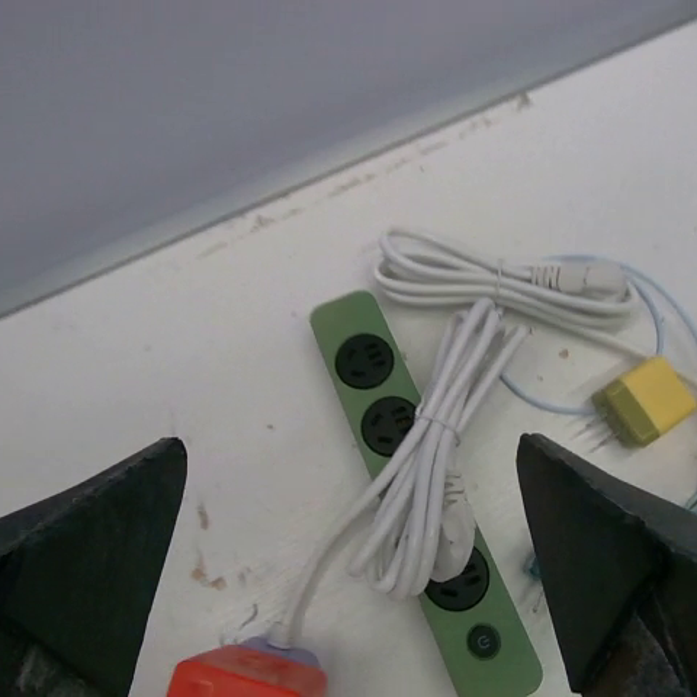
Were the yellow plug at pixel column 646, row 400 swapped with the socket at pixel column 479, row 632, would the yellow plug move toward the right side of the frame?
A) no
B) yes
A
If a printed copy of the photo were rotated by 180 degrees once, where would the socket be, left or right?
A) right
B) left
B
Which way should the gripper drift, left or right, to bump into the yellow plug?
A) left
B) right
B
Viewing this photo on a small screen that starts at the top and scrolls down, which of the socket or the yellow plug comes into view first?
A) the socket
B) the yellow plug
B
